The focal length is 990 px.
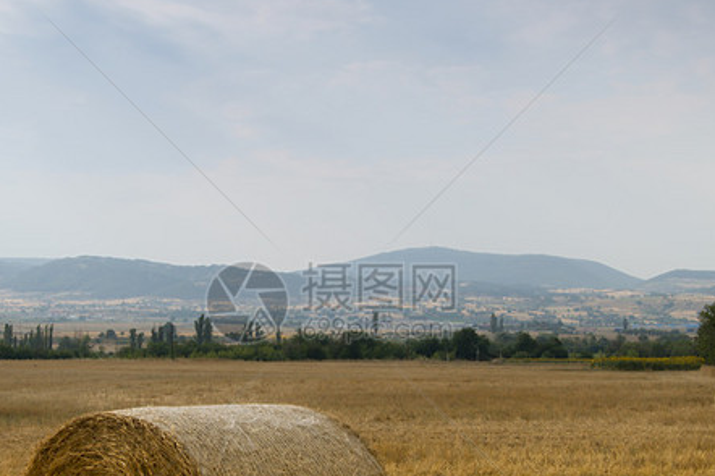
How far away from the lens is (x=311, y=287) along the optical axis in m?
49.1

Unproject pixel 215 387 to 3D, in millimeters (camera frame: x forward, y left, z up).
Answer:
(37629, 5461, -5781)

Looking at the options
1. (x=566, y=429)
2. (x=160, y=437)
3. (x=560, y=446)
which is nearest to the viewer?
(x=160, y=437)

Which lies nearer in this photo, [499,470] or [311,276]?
[499,470]

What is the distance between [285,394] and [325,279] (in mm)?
13757

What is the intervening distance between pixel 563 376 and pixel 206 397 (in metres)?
26.0

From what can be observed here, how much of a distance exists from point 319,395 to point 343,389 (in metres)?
3.85

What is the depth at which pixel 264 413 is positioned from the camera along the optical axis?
651 centimetres

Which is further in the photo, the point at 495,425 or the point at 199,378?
the point at 199,378

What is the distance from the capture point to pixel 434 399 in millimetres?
31658

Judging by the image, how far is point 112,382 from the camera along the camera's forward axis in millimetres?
41758

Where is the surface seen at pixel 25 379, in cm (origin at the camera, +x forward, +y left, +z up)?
(4367, 1495, -637)

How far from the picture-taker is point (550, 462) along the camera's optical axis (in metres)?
15.9

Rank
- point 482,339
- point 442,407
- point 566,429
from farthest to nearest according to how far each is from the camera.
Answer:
1. point 482,339
2. point 442,407
3. point 566,429

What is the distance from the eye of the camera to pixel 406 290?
6089cm

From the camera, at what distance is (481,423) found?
23.8 meters

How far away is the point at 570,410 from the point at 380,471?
22439 mm

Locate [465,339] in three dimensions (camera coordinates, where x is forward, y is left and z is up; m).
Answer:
(75.45, -8.22, -7.79)

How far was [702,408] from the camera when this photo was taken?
95.7 feet

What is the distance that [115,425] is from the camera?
6119 millimetres

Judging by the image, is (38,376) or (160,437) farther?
(38,376)

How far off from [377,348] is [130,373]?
86.5ft

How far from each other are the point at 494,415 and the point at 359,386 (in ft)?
42.0
